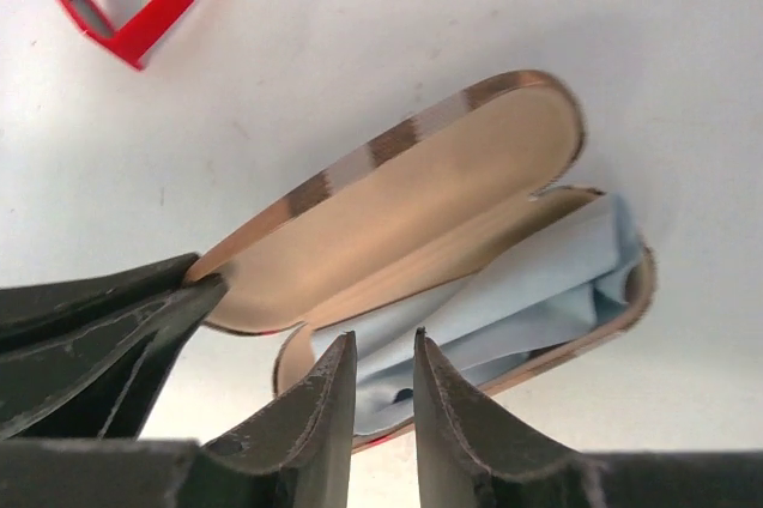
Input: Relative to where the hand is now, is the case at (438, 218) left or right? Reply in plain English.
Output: The answer is right.
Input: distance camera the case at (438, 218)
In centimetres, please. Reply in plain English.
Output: 20.2 centimetres or so.
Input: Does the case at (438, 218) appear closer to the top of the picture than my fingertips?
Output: Yes.
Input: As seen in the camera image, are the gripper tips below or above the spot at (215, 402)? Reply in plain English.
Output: In the camera image, the gripper tips are above the spot at (215, 402).
